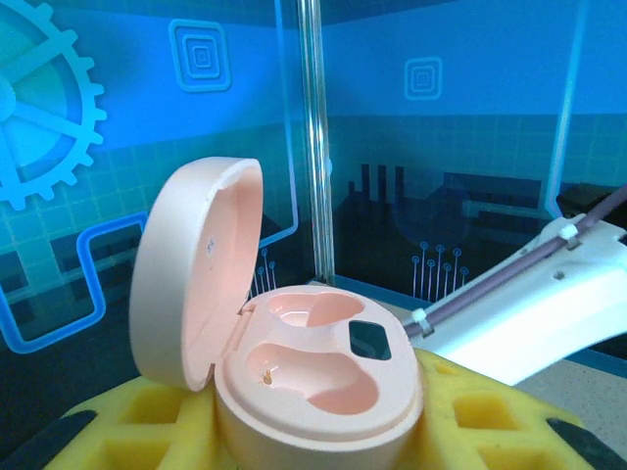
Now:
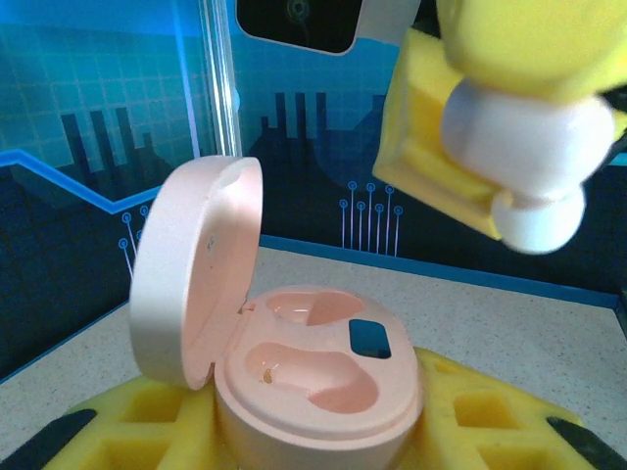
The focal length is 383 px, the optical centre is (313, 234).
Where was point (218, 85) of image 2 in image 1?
[315, 153]
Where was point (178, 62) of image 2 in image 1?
[285, 141]
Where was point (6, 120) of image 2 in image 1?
hidden
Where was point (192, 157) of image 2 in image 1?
[290, 213]
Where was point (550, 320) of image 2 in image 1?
[597, 395]
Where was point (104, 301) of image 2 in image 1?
hidden
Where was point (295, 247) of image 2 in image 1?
[371, 292]
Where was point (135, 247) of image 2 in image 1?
hidden
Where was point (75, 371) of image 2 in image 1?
hidden
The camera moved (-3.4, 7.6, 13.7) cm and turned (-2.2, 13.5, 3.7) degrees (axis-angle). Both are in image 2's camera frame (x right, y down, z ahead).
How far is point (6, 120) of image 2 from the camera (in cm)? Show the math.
Same point in image 1: hidden, so can't triangulate
Depth by eye ≈ 45.6 cm
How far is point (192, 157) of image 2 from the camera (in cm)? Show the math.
Same point in image 1: (290, 213)
Lens distortion: small
Without the rotation = (290, 213) rotated by (2.2, -13.5, -3.7) degrees = (194, 202)
Disparity in y = 202 - 157 = 45 px
Pixels from centre = 202 - 234 = -32 px
Depth = (focal length · move down - pixels from centre · move ahead) / disparity = (383 · 7.6 - (-32) · 13.7) / 45 = (2910.8 - (-438.4)) / 45 = 3349.2 / 45 = 74.4 cm
